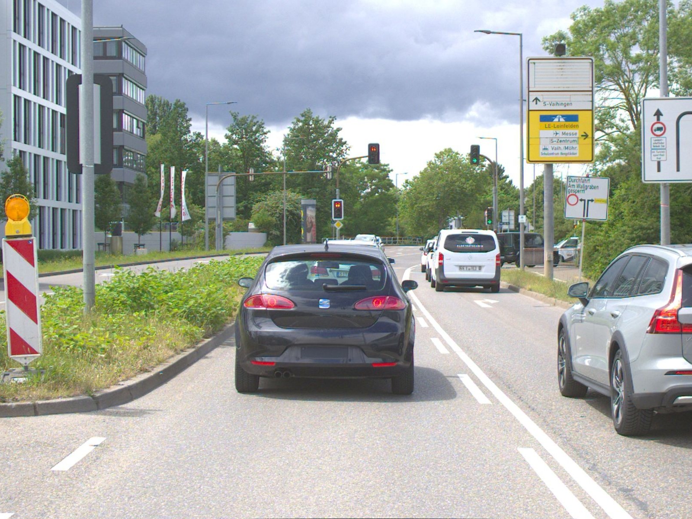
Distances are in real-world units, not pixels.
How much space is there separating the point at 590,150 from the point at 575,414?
120 feet

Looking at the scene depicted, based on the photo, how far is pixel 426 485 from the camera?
9.18m

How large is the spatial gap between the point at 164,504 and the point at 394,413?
4744 mm

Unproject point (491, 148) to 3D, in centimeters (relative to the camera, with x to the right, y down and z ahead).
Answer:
(713, -538, 7251)

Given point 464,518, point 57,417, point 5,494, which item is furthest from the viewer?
point 57,417

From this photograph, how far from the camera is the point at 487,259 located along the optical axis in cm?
4260

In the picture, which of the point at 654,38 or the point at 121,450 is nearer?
the point at 121,450

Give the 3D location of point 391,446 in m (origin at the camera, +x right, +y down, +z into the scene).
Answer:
(0.33, 1.36, 10.85)

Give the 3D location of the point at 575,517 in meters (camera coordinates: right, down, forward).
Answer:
(1.27, 1.42, 8.21)

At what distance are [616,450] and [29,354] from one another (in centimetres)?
532

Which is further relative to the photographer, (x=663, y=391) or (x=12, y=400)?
(x=12, y=400)

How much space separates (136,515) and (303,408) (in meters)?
5.08

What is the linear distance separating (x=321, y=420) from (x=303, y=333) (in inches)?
46.1

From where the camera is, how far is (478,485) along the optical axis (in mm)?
9183

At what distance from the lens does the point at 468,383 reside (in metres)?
15.7

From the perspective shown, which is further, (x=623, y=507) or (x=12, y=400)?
(x=12, y=400)

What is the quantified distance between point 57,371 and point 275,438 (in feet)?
8.85

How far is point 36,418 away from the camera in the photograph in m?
12.1

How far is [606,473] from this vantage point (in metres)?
9.78

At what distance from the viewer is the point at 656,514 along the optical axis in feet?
27.4

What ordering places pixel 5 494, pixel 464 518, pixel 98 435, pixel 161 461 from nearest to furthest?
pixel 464 518 → pixel 5 494 → pixel 161 461 → pixel 98 435

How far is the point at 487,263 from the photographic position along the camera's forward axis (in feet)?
140

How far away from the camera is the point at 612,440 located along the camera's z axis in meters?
11.3
